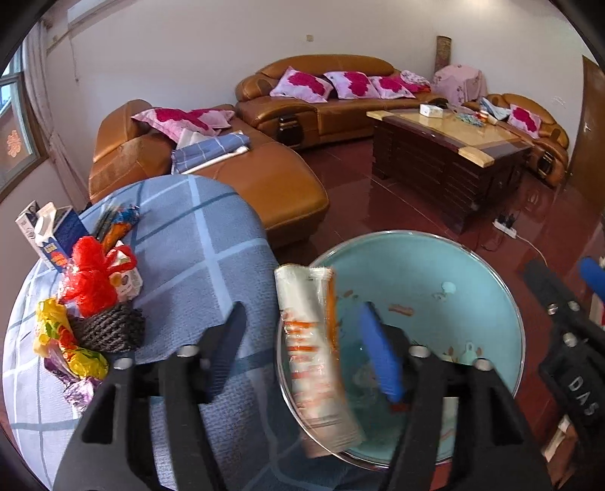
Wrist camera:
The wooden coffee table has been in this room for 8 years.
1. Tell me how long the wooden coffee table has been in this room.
8 years
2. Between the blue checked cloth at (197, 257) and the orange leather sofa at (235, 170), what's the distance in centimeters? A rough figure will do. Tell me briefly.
Straight line: 72cm.
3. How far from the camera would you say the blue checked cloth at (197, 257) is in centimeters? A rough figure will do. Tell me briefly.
Close to 21cm.
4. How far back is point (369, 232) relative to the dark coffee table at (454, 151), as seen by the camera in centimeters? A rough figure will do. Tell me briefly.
Close to 30cm.
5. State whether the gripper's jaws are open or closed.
Open, jaws apart
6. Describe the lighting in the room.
Soft indoor light, with daylight from a window
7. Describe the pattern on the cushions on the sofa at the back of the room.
Pink floral print on a pale background
